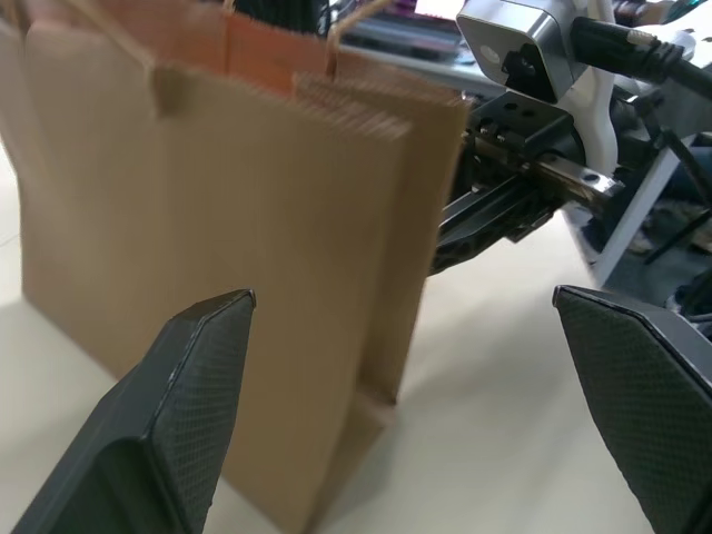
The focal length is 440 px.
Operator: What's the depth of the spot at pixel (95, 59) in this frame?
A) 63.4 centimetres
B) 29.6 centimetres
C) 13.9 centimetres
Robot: C
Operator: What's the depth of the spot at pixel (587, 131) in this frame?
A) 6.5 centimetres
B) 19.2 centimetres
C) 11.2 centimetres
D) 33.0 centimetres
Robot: B
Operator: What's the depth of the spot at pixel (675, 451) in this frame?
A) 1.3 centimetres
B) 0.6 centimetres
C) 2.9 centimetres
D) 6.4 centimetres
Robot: D
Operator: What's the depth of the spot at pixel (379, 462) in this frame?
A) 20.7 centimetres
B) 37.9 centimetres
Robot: A
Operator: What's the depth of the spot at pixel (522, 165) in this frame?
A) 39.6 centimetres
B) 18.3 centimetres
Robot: B
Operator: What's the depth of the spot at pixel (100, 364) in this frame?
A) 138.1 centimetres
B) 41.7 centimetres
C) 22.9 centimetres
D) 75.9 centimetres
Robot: C
